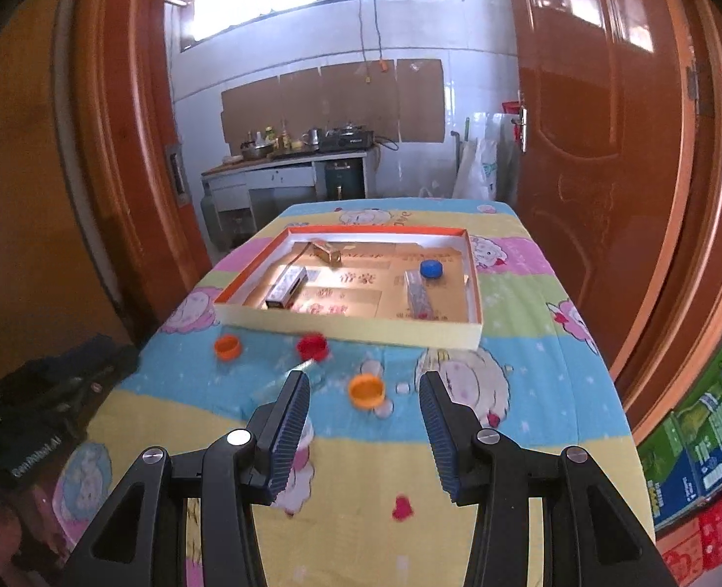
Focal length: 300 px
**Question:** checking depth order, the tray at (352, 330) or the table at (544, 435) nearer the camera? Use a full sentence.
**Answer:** The nearer to the camera, of the tray at (352, 330) and the table at (544, 435), is the table.

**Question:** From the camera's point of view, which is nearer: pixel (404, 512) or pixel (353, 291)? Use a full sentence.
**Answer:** Between pixel (404, 512) and pixel (353, 291), the lens is nearest to pixel (404, 512).

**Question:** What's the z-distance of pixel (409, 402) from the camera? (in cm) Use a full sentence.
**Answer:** The distance between the camera and pixel (409, 402) comes out to 23.8 cm.

